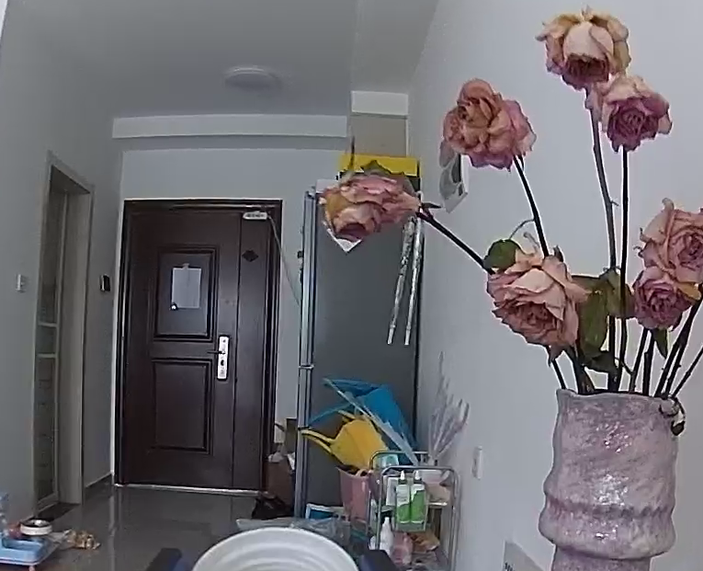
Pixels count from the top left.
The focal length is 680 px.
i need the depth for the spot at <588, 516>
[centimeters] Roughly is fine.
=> Roughly 56 centimeters from the viewpoint.
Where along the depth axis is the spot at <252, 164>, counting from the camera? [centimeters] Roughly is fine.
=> About 490 centimeters from the camera.
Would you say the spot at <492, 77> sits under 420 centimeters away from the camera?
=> Yep.
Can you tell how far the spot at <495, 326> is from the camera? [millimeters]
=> Around 1856 millimeters.
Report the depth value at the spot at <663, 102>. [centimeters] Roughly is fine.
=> About 45 centimeters.
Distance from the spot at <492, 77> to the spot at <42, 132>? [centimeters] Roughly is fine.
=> Looks like 249 centimeters.
